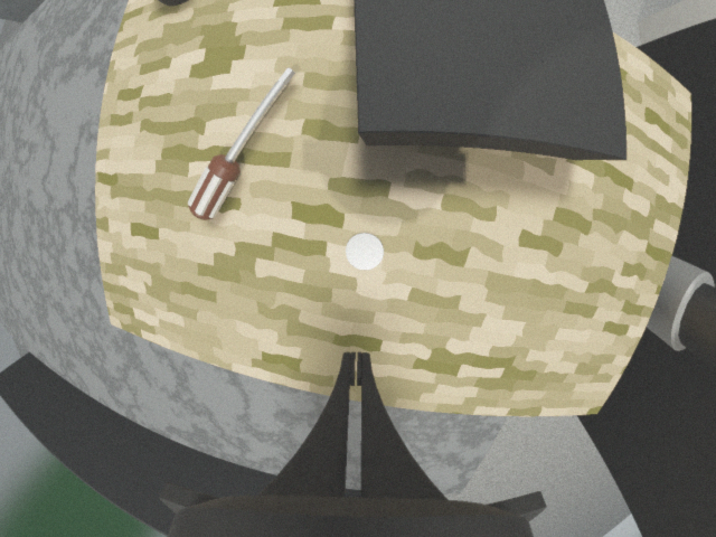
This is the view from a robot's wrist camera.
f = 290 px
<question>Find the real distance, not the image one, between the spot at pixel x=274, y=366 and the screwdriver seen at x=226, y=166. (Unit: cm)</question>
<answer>15.9cm.</answer>
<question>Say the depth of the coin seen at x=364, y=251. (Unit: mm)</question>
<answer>189mm.</answer>
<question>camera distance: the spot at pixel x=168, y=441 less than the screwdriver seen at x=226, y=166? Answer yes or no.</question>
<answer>No.</answer>
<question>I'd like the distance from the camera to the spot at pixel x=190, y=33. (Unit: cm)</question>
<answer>14.9cm.</answer>
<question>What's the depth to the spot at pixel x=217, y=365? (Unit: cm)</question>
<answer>23.6cm.</answer>
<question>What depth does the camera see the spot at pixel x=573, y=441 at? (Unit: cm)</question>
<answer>129.1cm.</answer>
